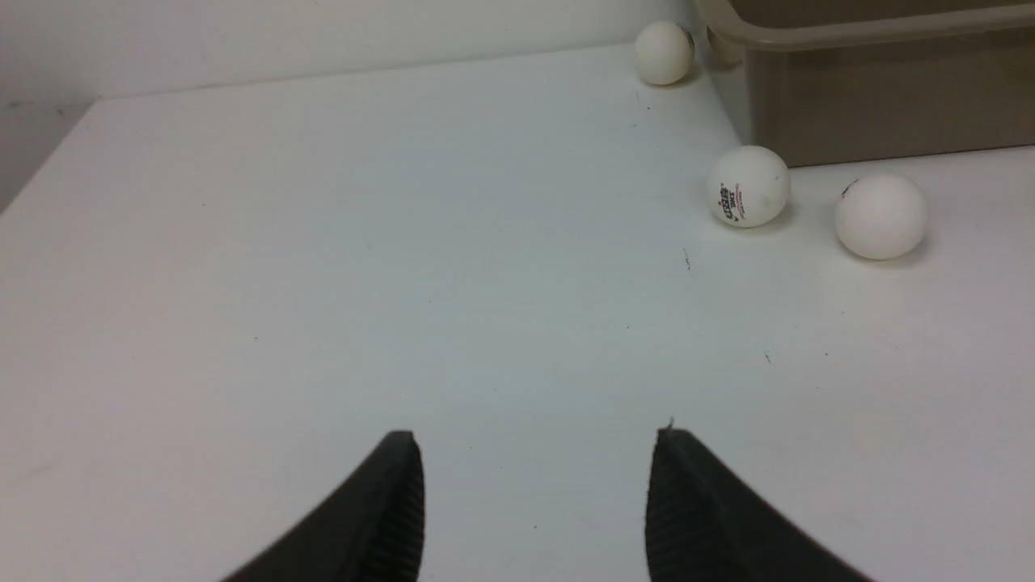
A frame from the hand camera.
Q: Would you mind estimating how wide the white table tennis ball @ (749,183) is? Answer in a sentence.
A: To grasp the white table tennis ball @ (749,183), the gripper must open about 3.8 cm.
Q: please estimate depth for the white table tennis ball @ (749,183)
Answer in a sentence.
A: The distance between the lens and the white table tennis ball @ (749,183) is 34.7 cm.
